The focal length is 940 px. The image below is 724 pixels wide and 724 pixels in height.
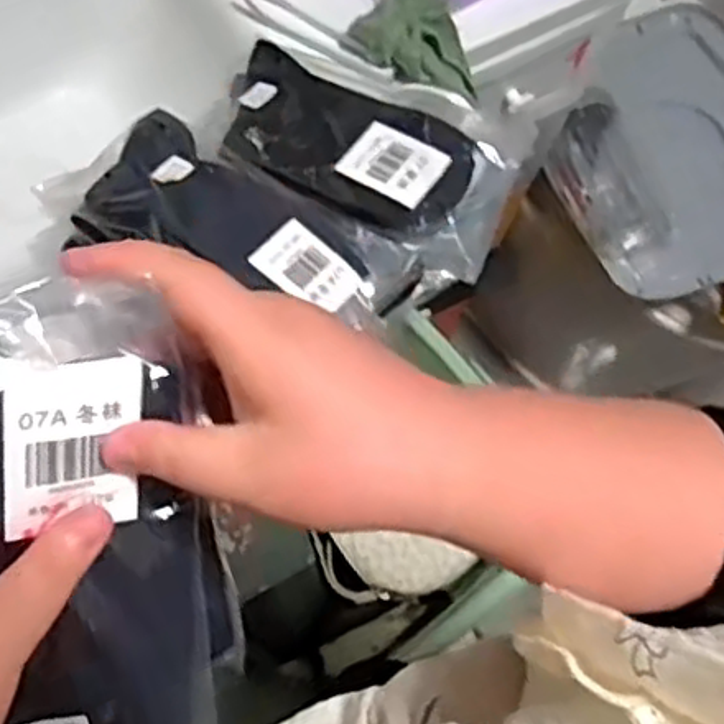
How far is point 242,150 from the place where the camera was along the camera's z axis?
0.579 m

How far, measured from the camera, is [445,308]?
1.543m

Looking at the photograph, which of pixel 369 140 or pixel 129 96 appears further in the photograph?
pixel 129 96

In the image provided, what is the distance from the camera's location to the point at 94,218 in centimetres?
52.7

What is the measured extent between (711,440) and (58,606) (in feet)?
0.705

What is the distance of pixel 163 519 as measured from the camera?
32.6cm

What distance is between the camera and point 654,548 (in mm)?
304

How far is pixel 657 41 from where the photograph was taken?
3.905ft

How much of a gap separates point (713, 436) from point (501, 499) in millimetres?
77

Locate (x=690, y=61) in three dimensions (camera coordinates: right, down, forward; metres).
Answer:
(0.402, -0.372, 1.172)

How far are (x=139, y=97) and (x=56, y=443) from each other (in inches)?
23.37

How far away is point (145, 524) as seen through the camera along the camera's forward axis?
32.3 cm

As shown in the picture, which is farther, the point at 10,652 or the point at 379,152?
the point at 379,152

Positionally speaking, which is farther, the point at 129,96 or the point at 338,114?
the point at 129,96

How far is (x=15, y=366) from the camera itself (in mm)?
283

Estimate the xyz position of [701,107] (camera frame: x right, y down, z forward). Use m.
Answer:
(0.410, -0.311, 1.160)

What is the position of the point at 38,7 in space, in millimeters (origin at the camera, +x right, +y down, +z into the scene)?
(-283, -311, 773)

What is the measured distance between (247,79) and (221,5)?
0.704 feet

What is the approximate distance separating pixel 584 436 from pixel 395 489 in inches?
2.56

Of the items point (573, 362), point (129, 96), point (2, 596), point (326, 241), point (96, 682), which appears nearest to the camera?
point (2, 596)

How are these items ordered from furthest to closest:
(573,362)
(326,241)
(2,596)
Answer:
(573,362) → (326,241) → (2,596)

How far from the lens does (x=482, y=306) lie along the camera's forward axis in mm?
1520

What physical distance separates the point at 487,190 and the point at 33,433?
366mm
